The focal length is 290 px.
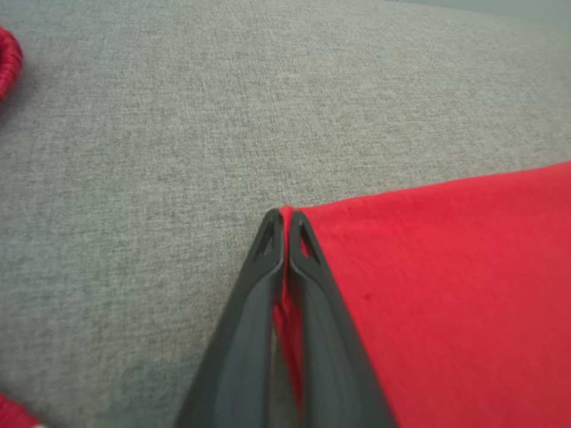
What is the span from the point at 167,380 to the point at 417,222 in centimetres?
9.4

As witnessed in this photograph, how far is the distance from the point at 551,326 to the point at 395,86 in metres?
0.119

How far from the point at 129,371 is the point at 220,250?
0.128 ft

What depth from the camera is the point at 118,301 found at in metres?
0.079

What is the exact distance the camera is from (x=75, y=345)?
0.072 m

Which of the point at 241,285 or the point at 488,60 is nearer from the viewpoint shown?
the point at 241,285

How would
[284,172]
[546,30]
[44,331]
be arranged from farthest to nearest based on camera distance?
[546,30], [284,172], [44,331]

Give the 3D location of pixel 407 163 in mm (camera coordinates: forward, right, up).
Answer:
(122, 51, 21)

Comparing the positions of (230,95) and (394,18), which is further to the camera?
(394,18)

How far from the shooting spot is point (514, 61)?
185 mm

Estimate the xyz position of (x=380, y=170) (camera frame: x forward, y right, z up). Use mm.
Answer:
(117, 38, 18)

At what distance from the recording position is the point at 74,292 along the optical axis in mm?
78

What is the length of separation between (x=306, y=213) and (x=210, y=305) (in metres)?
0.043

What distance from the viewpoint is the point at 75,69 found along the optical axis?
0.116 m

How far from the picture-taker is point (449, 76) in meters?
0.161

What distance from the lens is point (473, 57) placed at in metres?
0.177

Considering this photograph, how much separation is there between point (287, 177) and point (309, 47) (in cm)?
8.9

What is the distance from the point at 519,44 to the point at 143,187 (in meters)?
0.267

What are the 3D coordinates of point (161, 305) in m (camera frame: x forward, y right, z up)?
(0.080, -0.035, -0.026)

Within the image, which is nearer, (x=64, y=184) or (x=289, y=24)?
(x=64, y=184)

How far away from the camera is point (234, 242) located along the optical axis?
93 millimetres

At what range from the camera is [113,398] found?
0.069 meters

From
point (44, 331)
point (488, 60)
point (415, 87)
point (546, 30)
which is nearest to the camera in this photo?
point (44, 331)
